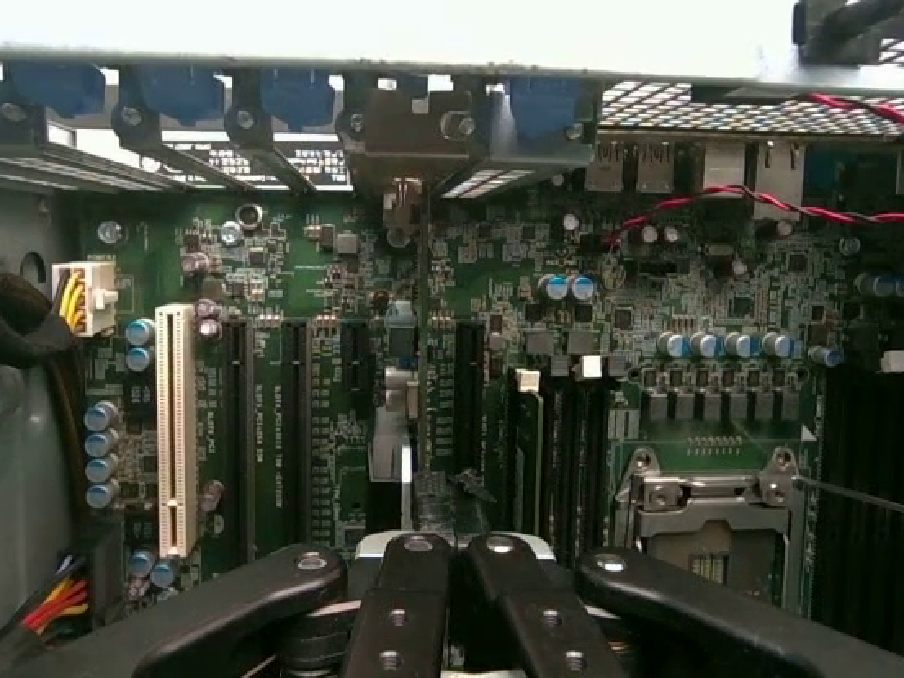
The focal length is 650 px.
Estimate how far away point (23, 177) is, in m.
0.163
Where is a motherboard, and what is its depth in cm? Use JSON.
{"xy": [554, 368], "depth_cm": 21.7}
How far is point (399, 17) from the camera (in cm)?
7.8
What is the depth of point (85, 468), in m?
0.223
